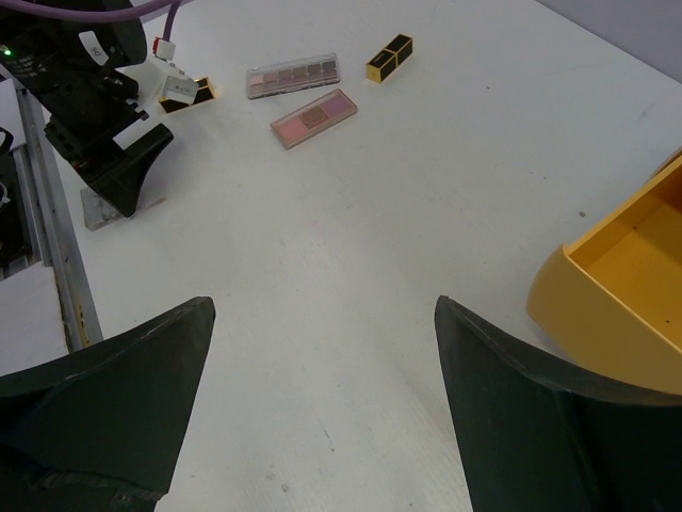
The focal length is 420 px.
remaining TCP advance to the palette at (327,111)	0.41 meters.
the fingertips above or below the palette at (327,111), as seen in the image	Below.
